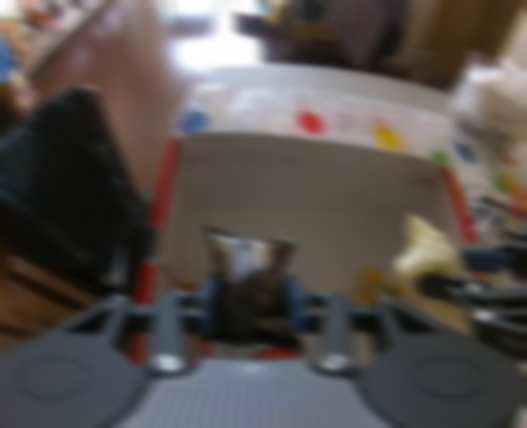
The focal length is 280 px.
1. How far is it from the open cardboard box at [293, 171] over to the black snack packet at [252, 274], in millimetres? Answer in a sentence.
The distance separating the open cardboard box at [293, 171] and the black snack packet at [252, 274] is roughly 151 mm.
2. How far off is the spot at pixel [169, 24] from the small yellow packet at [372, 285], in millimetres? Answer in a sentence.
In the real scene, the small yellow packet at [372, 285] and the spot at pixel [169, 24] are separated by 2755 mm, point to point.
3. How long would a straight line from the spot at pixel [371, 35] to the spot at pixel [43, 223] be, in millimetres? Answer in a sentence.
Measured in 3D, the distance from the spot at pixel [371, 35] to the spot at pixel [43, 223] is 1929 mm.
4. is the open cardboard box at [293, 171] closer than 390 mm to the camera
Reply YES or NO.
YES
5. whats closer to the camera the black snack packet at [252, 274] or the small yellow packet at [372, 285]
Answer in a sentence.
Between the black snack packet at [252, 274] and the small yellow packet at [372, 285], the lens is nearest to the black snack packet.
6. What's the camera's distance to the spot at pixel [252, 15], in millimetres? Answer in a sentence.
Seen from the camera, the spot at pixel [252, 15] lies at a depth of 1917 mm.
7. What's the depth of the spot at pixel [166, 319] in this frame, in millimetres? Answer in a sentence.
From where the picture was taken, the spot at pixel [166, 319] is about 81 mm away.
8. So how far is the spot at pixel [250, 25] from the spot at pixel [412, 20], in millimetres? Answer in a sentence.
In the real scene, the spot at pixel [250, 25] and the spot at pixel [412, 20] are separated by 1311 mm, point to point.
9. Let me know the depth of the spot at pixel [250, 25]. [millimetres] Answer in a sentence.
The picture puts the spot at pixel [250, 25] at a depth of 1991 mm.
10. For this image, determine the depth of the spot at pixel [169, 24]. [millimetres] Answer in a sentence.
The picture puts the spot at pixel [169, 24] at a depth of 2093 mm.
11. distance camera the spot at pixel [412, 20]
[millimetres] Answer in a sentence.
The z-distance from the camera to the spot at pixel [412, 20] is 1534 mm.
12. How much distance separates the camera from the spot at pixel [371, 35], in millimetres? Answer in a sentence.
As far as I can tell, the spot at pixel [371, 35] is 1475 mm from the camera.
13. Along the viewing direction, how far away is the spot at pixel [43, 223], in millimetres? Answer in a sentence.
In this image, the depth of the spot at pixel [43, 223] is roughly 334 mm.
